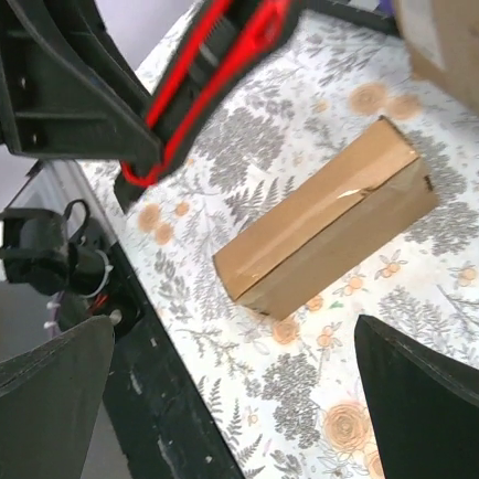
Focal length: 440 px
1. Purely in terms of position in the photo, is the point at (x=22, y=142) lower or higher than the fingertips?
The point at (x=22, y=142) is higher in the photo.
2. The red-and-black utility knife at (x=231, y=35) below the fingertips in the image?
No.
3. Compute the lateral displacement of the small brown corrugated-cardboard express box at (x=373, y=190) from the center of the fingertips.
0.100 m right to line up with the small brown corrugated-cardboard express box at (x=373, y=190).
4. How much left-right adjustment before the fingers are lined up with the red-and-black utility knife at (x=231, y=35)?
0.002 m left, roughly.
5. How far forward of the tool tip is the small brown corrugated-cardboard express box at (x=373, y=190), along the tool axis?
That'd be 0.166 m.
